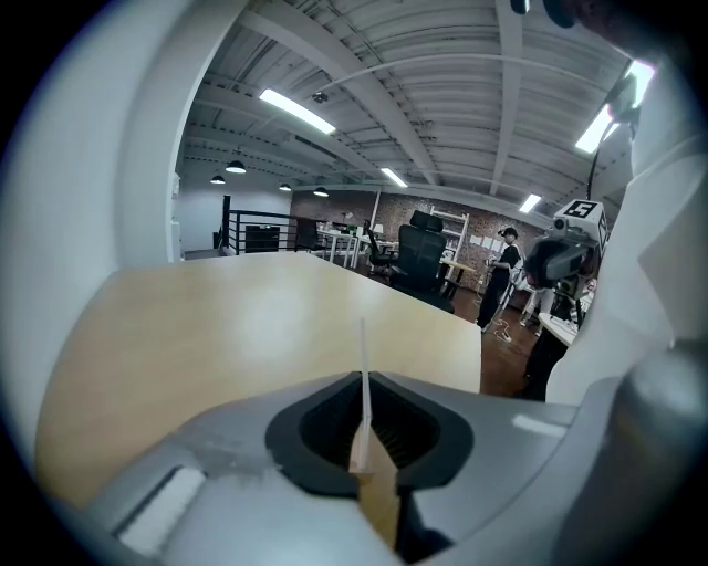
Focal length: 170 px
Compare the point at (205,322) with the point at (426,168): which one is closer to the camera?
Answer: That's the point at (205,322).
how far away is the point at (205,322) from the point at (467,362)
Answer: Straight line: 55 cm.
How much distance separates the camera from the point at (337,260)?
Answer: That's 387 cm.
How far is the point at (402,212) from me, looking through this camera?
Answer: Roughly 431 cm.
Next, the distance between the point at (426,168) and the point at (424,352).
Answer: It's about 381 cm.
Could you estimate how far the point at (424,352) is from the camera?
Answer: It's 33 cm away.
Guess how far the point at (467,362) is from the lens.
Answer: Roughly 32 cm from the viewpoint.
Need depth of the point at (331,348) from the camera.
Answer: Somewhere near 29 cm.
